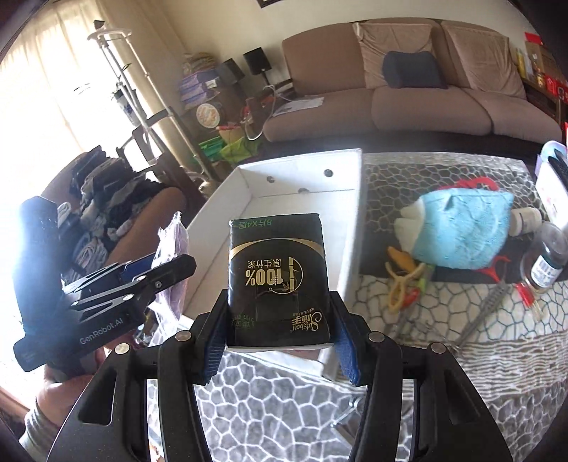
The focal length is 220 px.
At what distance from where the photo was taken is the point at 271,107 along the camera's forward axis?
3.899 ft

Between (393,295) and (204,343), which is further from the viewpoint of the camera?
(393,295)

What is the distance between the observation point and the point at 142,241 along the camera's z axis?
79.2cm

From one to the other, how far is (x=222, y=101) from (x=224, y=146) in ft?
1.43

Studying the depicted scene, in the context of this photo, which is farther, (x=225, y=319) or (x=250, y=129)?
(x=250, y=129)

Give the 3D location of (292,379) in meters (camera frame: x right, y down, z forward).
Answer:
(0.019, 0.202, 0.259)

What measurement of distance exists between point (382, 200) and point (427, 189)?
0.378 feet

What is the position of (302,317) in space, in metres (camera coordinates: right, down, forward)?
(0.011, 0.037, 0.095)

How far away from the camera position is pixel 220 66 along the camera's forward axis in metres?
1.36

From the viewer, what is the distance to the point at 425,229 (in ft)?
0.92

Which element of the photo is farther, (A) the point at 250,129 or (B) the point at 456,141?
(A) the point at 250,129

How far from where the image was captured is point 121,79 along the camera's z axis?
2.431ft

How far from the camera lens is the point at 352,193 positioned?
46.6 cm

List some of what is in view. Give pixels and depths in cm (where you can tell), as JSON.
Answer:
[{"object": "blue knitted cloth", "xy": [461, 227], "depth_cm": 22.6}, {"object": "black tissue pack", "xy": [276, 277], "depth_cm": 10.5}, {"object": "glass jar", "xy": [546, 263]}, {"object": "white box", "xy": [350, 227]}]

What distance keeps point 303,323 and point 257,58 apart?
1899 mm

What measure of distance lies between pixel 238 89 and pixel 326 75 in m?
0.81

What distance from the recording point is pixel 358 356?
6.7 centimetres

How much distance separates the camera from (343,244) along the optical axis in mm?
386
